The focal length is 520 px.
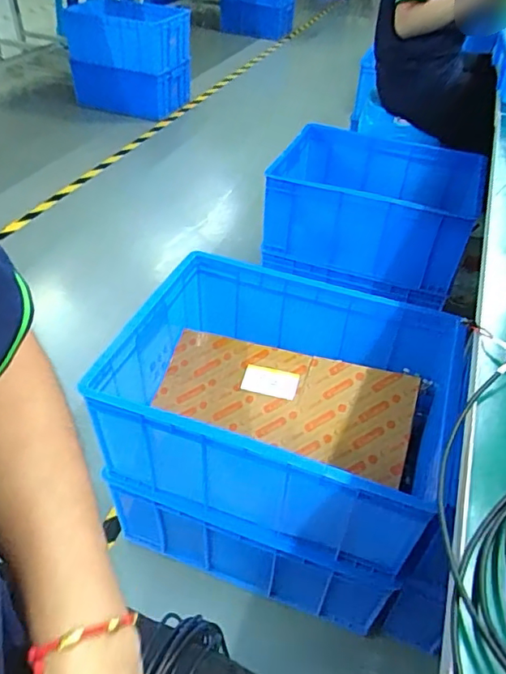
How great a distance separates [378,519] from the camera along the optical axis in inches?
27.91

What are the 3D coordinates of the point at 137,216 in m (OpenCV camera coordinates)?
(-0.492, -0.512, 2.223)

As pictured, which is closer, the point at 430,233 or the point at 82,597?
the point at 82,597

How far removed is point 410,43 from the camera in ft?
5.21

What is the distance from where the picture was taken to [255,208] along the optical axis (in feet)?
7.00

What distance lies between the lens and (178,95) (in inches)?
105.33

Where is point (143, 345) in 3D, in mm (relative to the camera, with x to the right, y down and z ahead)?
(-186, 15, 890)

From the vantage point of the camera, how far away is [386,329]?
3.162 ft

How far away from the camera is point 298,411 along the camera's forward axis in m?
0.92

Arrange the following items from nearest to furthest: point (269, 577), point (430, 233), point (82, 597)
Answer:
point (82, 597) < point (269, 577) < point (430, 233)

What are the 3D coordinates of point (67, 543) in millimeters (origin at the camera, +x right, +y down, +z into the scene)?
(-102, 114, 289)

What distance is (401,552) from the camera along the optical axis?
2.438 feet

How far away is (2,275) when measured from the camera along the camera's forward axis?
0.30 meters

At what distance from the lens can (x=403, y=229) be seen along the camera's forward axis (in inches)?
50.61

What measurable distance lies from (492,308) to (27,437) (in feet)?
2.90

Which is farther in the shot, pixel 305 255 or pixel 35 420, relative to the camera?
pixel 305 255

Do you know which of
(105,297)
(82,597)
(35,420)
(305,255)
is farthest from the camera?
(105,297)

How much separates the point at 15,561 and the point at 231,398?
0.68 metres

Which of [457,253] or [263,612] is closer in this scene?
[263,612]

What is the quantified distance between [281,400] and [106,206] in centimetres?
160.4

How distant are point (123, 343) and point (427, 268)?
825mm

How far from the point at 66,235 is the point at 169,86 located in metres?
1.04

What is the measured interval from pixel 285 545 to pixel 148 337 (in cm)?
41.0
